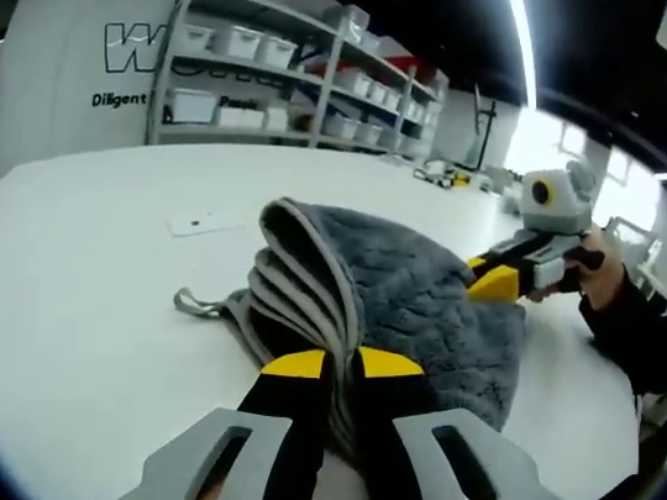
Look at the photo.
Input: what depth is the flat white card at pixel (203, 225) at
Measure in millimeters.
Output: roughly 299 mm
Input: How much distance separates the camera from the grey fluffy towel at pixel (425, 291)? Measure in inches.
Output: roughly 6.0 in
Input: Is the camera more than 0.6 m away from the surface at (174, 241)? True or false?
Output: false
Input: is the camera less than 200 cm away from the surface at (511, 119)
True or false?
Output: false
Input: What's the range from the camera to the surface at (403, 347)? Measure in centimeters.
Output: roughly 12.9 cm
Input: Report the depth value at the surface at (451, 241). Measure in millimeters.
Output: roughly 458 mm
